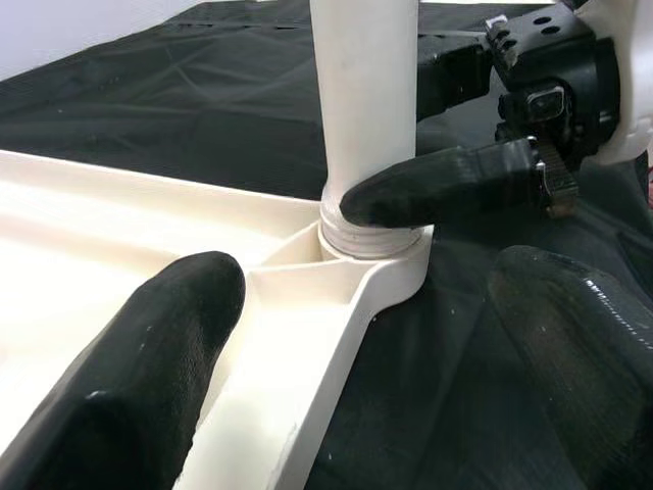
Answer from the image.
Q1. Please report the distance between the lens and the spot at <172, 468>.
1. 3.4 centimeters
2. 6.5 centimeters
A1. 2. 6.5 centimeters

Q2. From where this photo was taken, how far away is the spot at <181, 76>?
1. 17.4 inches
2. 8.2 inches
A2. 1. 17.4 inches

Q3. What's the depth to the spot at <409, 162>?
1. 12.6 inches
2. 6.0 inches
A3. 2. 6.0 inches

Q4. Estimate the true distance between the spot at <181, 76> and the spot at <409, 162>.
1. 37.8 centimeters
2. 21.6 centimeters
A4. 1. 37.8 centimeters

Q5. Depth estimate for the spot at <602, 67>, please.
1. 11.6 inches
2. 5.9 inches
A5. 2. 5.9 inches

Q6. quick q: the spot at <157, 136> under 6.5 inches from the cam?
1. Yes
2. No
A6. 2. No

